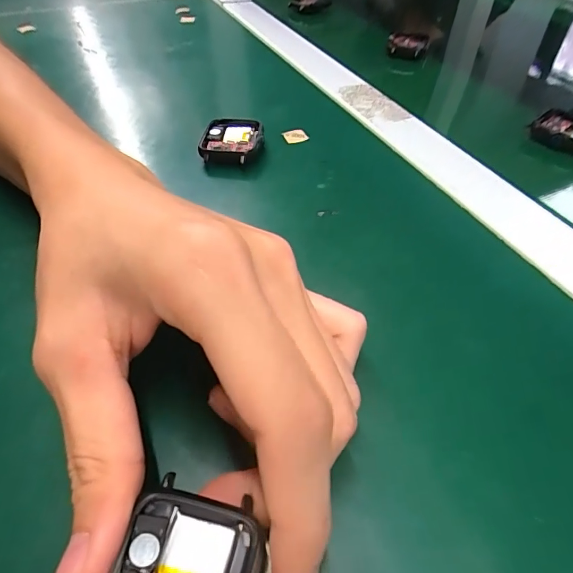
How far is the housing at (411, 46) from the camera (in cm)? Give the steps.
Endpoints: (387, 43), (429, 45)
Real size ~ 4.1 cm
Apparent size = sqrt((429 - 387)**2 + (45 - 43)**2) = 42 px
Focal length ~ 410 px
Depth = focal length * real size / apparent size = 410 * 4.1 / 42 = 40.0 cm
